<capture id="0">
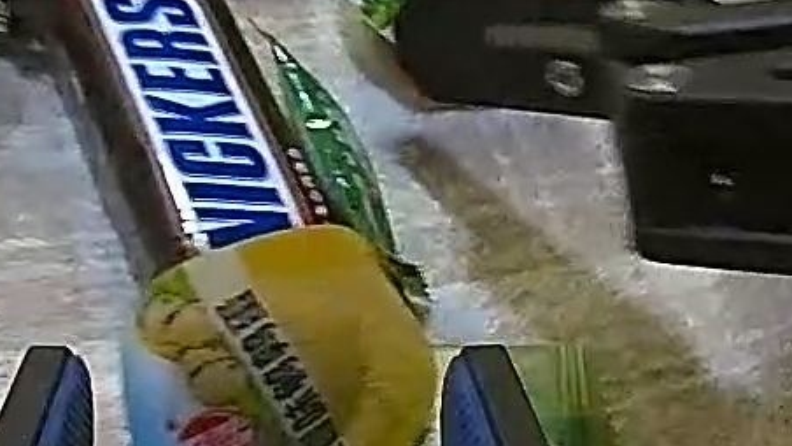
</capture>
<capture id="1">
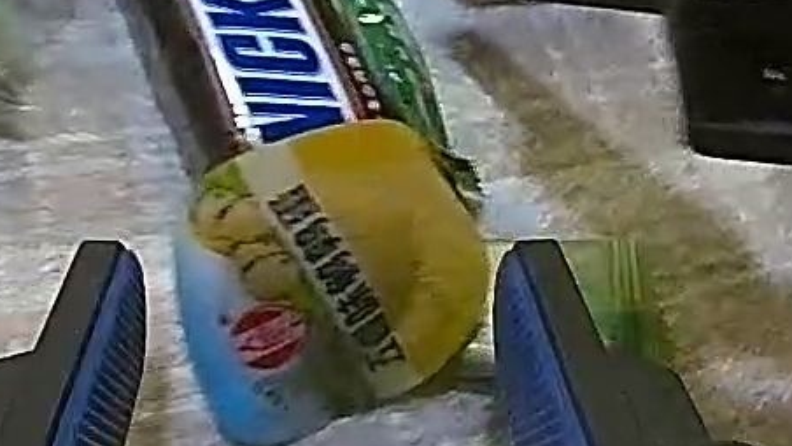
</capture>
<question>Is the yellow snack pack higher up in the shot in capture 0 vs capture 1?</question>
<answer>no</answer>
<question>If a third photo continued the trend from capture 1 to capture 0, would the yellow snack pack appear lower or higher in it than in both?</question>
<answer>lower</answer>
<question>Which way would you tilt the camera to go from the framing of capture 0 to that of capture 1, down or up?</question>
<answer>down</answer>
